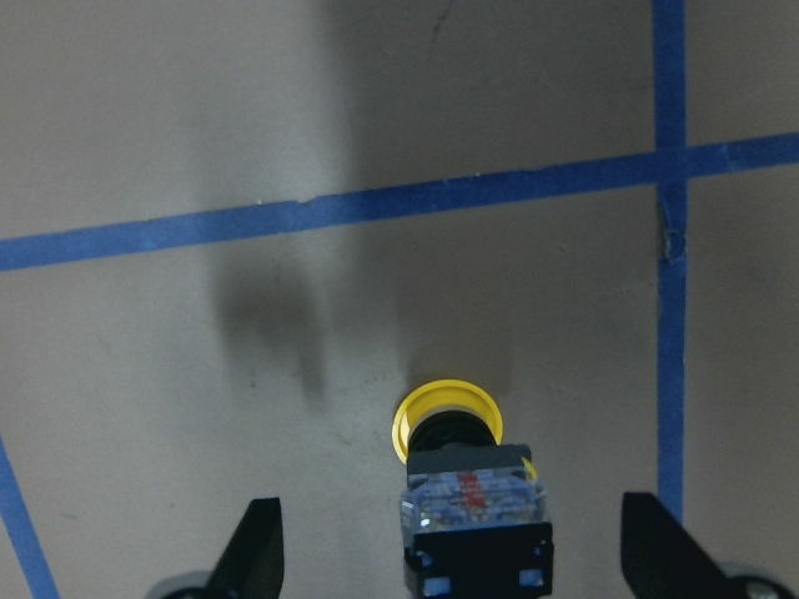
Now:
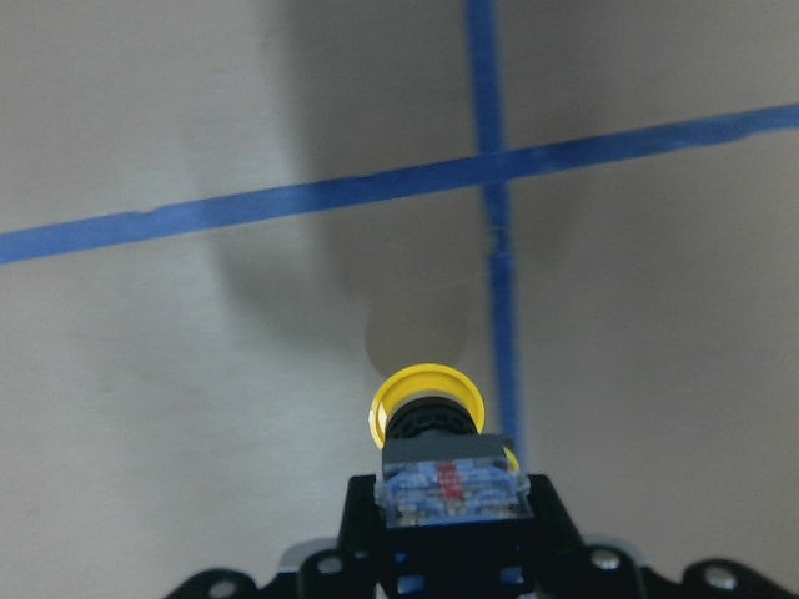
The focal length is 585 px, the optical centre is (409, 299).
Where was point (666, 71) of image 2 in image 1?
[741, 87]
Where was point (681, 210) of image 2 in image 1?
[752, 232]
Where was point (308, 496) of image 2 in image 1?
[353, 526]
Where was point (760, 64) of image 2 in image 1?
out of view
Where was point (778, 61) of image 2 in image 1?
out of view
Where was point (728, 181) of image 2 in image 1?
out of view
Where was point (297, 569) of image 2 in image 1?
on the gripper
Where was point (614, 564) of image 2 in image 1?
on the gripper
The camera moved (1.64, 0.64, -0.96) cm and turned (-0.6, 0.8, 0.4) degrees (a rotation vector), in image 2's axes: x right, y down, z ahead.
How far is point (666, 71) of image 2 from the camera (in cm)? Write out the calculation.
Match in image 1: (741, 87)
Lens distortion: small
Without the rotation = (741, 87) rotated by (0.6, -0.8, -0.4) degrees = (730, 79)
Parallax in x = 730 - 666 = 64 px
Pixels from centre = 730 - 409 = 321 px
Depth = (focal length × move right - pixels from centre × move ahead) / parallax = (585 × 1.64 - 321 × (-0.96)) / 64 = (959.4 - (-308.16)) / 64 = 1267.56 / 64 = 19.8 cm
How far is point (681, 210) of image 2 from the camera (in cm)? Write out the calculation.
Match in image 1: (752, 232)
Lens distortion: small
Without the rotation = (752, 232) rotated by (0.6, -0.8, -0.4) degrees = (741, 224)
Parallax in x = 741 - 681 = 60 px
Pixels from centre = 741 - 409 = 332 px
Depth = (focal length × move right - pixels from centre × move ahead) / parallax = (585 × 1.64 - 332 × (-0.96)) / 60 = (959.4 - (-318.72)) / 60 = 1278.12 / 60 = 21.3 cm
